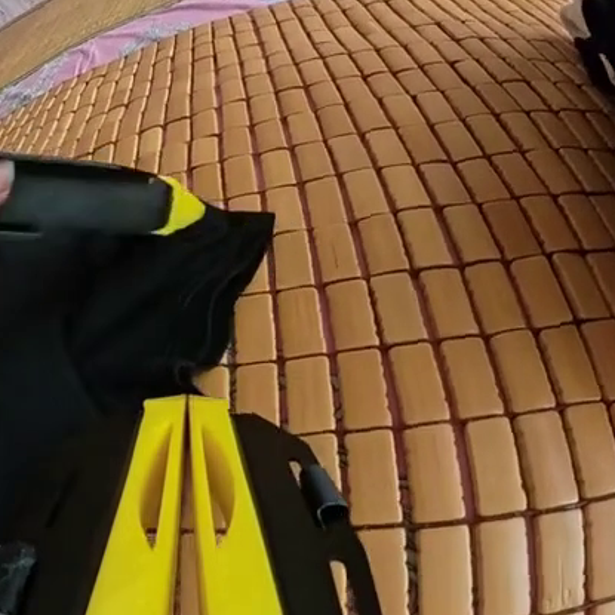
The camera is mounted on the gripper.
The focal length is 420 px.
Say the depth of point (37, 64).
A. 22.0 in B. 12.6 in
A
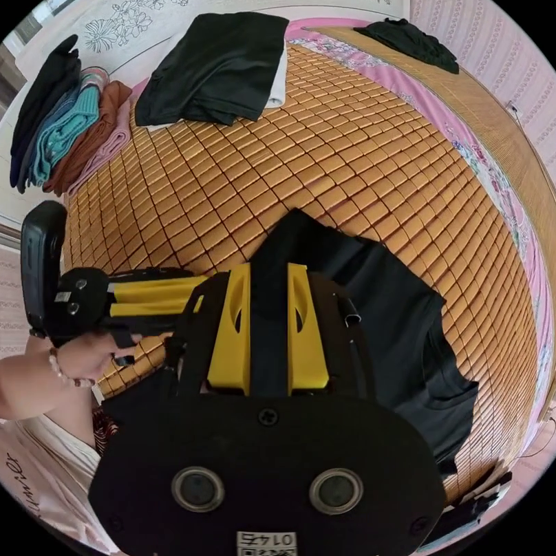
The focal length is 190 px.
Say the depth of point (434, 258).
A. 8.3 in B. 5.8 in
A
